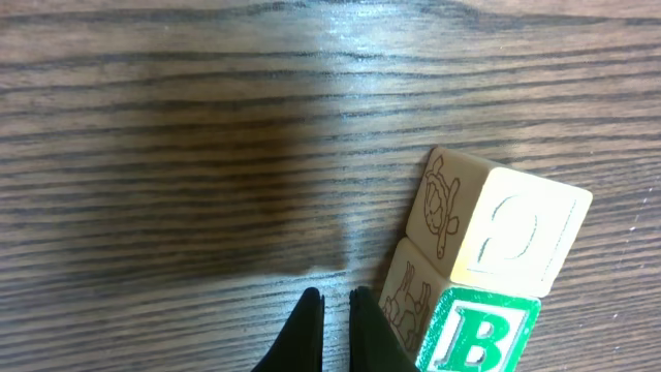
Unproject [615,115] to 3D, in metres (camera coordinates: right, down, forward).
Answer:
(0.093, -0.024, 0.109)

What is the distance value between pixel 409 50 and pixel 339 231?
5.7cm

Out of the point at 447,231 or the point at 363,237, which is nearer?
the point at 447,231

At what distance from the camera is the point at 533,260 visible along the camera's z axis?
8.3 cm

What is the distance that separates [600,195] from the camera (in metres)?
0.12

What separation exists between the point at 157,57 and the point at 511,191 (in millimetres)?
93

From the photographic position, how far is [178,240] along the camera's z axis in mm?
99

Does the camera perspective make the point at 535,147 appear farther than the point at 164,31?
Yes

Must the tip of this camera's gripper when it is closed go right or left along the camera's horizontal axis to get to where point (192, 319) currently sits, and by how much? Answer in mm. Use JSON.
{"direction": "left", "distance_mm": 43}

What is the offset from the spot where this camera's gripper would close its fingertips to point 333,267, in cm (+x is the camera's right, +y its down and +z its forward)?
(0.1, -0.8, 1.3)

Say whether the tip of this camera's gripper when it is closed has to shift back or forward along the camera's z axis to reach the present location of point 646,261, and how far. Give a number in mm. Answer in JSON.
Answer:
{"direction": "forward", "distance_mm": 32}

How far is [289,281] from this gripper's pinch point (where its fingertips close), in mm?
18

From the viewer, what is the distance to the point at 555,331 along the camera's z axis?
0.427 feet

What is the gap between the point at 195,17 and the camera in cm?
8.4

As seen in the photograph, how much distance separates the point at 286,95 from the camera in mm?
93

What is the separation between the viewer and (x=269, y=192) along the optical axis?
0.325 ft

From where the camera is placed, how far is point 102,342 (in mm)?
104

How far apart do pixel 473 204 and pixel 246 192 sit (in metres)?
0.06

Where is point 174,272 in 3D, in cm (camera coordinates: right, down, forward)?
(-4.8, 2.6, 10.1)

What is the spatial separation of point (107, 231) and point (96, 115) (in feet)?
0.11

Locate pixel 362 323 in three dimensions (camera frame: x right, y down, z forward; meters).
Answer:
(0.006, 0.029, 0.071)

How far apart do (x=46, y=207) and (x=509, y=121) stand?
0.14 meters

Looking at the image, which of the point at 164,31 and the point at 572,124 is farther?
the point at 572,124

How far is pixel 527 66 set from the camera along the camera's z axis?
0.330 ft

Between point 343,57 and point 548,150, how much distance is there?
7.4 cm
